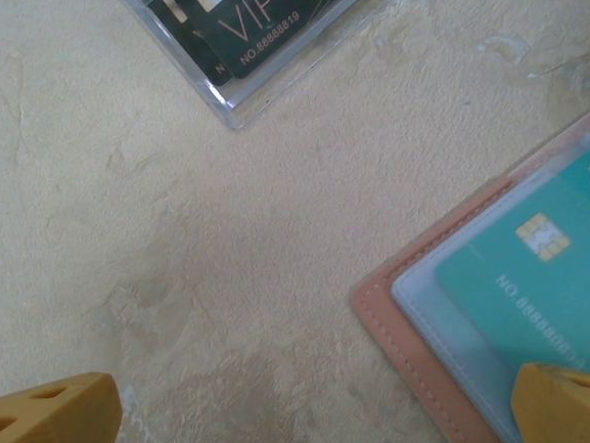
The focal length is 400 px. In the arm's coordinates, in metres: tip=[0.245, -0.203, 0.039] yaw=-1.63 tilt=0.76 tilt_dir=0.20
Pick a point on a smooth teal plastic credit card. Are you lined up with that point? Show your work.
Smooth teal plastic credit card: pixel (558, 294)
Where the gripper would land, going straight down: (331, 378)
Offset right in the picture ≈ 0.061 m
Offset up in the picture ≈ 0.022 m
Picture right, in the arm's axes = (cos(yaw), sin(yaw)) = (cos(-1.63), sin(-1.63)) = (-0.059, -0.998)
Picture up, in the arm's axes = (-sin(yaw), cos(yaw)) = (0.998, -0.059)
Move = offset right × picture right + offset up × picture up = 0.061 × (-0.059, -0.998) + 0.022 × (0.998, -0.059) = (0.018, -0.062) m
Target = tip + move = (0.245, -0.203) + (0.018, -0.062) = (0.263, -0.265) m
Distance to move = √(0.018² + (-0.062)²) = 0.065 m
Lined up (within 0.02 m)? 0.065 ≥ 0.02, so no
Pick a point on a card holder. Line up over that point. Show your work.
Card holder: pixel (436, 386)
Where the gripper would land, going straight down: (331, 378)
Offset right in the picture ≈ 0.029 m
Offset up in the picture ≈ -0.002 m
Picture right, in the arm's axes = (cos(yaw), sin(yaw)) = (cos(-1.63), sin(-1.63)) = (-0.059, -0.998)
Picture up, in the arm's axes = (-sin(yaw), cos(yaw)) = (0.998, -0.059)
Move = offset right × picture right + offset up × picture up = 0.029 × (-0.059, -0.998) + (-0.002) × (0.998, -0.059) = (-0.004, -0.029) m
Target = tip + move = (0.245, -0.203) + (-0.004, -0.029) = (0.241, -0.232) m
Distance to move = √((-0.004)² + (-0.029)²) = 0.029 m
Already lined up (within 0.02 m)? 0.029 ≥ 0.02, so no
